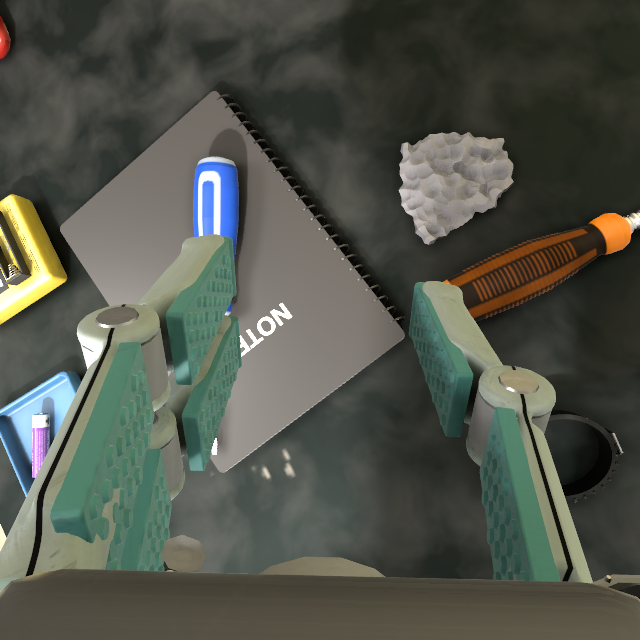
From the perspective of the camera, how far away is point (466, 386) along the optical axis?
10.3cm

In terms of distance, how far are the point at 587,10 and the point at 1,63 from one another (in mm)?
420

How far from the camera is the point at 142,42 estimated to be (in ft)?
1.147

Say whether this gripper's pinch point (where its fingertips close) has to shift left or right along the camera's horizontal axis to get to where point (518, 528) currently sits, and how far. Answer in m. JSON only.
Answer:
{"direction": "right", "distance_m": 0.028}

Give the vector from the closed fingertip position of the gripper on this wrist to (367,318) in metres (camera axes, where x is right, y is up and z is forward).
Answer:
(0.028, 0.005, 0.162)

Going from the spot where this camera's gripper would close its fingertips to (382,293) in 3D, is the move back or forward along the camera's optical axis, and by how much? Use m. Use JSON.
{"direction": "forward", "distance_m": 0.173}

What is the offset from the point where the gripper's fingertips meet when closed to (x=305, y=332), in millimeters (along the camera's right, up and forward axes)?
(-10, -4, 170)

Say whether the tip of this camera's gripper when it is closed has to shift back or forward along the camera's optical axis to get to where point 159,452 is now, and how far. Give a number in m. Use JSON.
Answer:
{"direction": "back", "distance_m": 0.034}

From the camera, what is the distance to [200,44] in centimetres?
34.0

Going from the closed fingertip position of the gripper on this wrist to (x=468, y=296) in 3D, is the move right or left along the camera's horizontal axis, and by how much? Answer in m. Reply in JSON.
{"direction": "right", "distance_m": 0.082}

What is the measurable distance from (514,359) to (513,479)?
0.751 ft

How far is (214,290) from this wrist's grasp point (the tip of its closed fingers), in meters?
0.033

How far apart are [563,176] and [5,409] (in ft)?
1.331

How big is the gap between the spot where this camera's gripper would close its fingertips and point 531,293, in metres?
0.179

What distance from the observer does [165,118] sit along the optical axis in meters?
0.343

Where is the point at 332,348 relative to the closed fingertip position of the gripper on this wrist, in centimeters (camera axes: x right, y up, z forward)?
(0.7, -1.4, 16.6)

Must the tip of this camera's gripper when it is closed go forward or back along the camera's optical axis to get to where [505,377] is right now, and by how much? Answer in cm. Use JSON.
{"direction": "back", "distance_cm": 3.4}

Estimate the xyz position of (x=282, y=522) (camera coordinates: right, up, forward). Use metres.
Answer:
(-0.024, -0.132, 0.311)

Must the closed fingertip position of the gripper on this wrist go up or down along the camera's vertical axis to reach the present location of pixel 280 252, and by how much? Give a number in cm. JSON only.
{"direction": "up", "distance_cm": 4.8}

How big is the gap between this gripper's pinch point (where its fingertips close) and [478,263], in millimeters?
175
